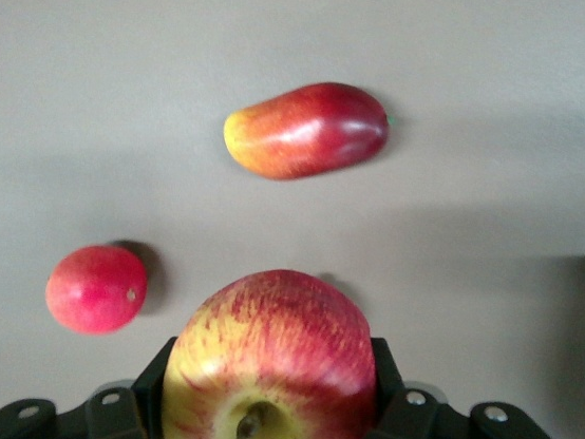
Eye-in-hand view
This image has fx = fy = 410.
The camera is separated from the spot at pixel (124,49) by 13.7 inches.
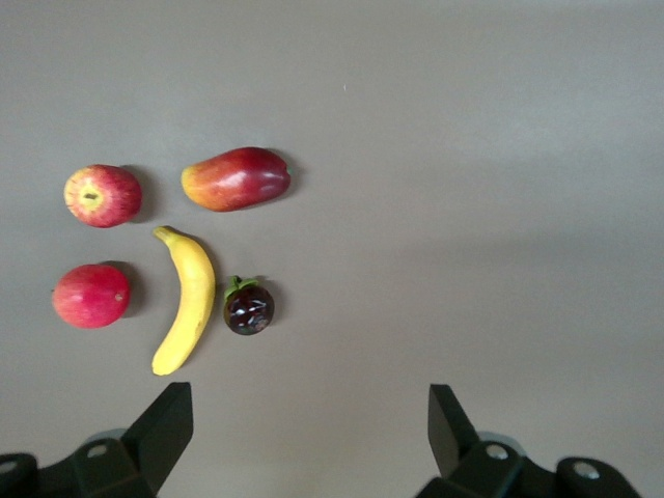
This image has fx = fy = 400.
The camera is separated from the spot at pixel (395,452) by 21.7 inches.
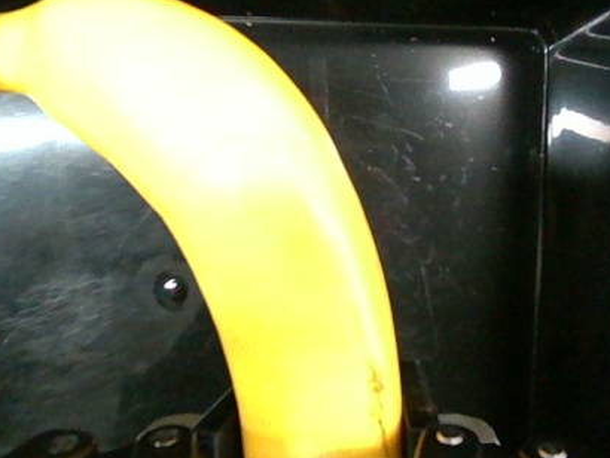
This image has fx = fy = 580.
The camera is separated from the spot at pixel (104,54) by 4.6 inches.
